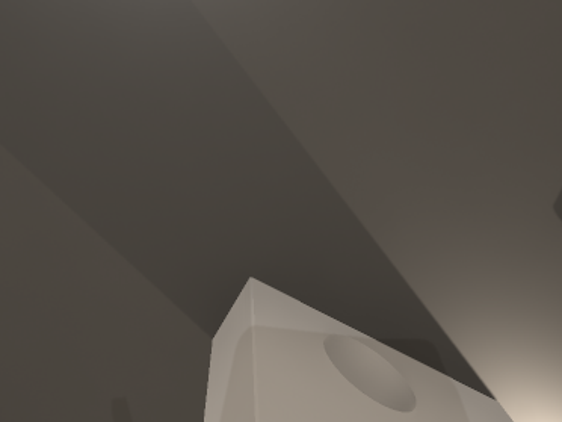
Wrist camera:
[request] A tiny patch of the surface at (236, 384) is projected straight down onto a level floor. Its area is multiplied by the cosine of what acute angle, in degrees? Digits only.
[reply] 90
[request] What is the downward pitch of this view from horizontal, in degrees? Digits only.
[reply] 73
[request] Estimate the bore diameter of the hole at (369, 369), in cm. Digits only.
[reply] 2.6
